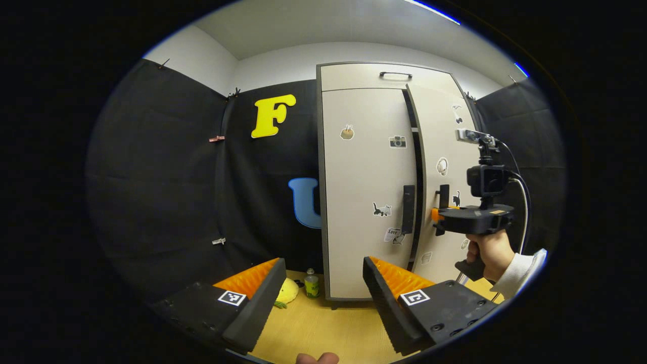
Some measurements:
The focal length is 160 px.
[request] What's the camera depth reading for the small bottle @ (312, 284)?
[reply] 64.5 cm or so.
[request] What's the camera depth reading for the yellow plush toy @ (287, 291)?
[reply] 64.3 cm or so.
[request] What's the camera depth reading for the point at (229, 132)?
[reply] 83.7 cm or so.
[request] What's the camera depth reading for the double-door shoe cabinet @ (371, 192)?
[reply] 43.5 cm or so.
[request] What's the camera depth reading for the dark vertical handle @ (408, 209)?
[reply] 38.5 cm or so.
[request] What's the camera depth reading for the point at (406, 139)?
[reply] 40.7 cm or so.
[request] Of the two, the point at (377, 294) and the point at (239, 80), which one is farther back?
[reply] The more distant is the point at (239, 80).
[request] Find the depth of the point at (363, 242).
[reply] Maybe 44.9 cm.
